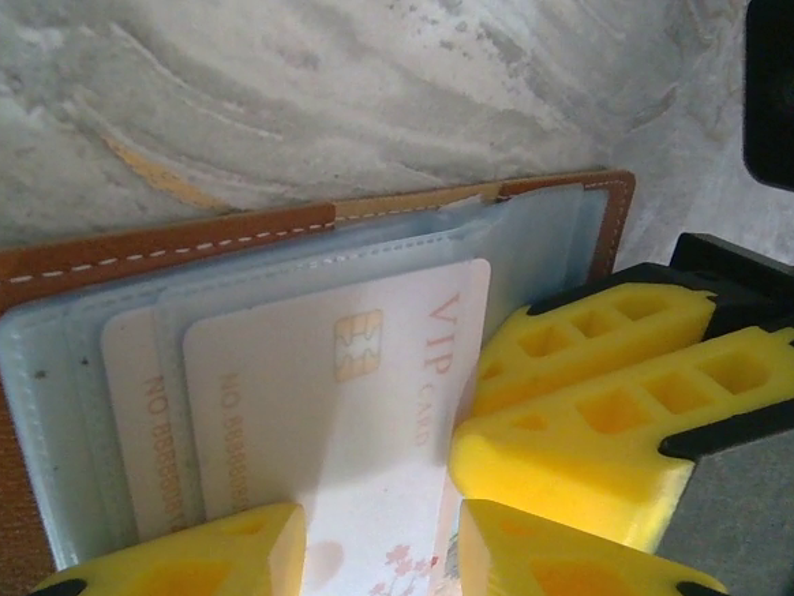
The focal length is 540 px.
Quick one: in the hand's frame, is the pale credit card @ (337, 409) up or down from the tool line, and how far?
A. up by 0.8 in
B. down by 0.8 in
A
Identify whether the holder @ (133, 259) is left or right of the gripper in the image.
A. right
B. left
B
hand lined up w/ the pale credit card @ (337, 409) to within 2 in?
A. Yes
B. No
A
